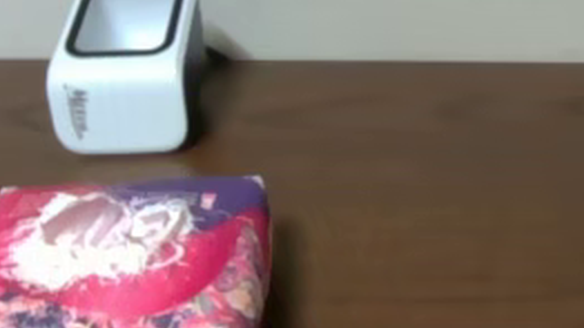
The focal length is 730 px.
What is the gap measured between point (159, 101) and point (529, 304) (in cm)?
27.0

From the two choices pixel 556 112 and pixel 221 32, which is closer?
pixel 556 112

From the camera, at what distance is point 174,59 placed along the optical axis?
0.48 metres

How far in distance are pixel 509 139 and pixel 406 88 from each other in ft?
0.36

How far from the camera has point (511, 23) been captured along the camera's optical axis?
0.57 metres

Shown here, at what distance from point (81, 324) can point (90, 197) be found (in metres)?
0.08

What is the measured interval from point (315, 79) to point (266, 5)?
0.244 ft

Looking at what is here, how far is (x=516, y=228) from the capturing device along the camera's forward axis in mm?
394

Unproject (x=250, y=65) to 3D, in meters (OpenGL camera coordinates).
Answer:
(-0.032, 0.083, -0.626)

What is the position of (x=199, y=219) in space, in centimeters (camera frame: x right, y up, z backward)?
(-3.9, -2.4, -32.5)

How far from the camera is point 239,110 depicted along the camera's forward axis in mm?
555

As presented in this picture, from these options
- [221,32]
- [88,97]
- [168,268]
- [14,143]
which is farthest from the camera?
[221,32]

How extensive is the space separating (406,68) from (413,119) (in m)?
0.09

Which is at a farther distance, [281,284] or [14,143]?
[14,143]

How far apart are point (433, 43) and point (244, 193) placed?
30.4 cm

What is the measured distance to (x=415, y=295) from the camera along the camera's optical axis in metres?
0.36

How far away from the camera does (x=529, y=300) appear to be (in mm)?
343

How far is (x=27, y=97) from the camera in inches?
23.85

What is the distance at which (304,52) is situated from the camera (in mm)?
621

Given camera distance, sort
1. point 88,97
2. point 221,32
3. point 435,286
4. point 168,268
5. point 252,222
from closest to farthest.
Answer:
point 168,268
point 252,222
point 435,286
point 88,97
point 221,32

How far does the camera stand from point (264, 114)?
544mm

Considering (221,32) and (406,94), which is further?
(221,32)

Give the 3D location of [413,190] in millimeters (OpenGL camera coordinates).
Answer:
(75, -16, -439)
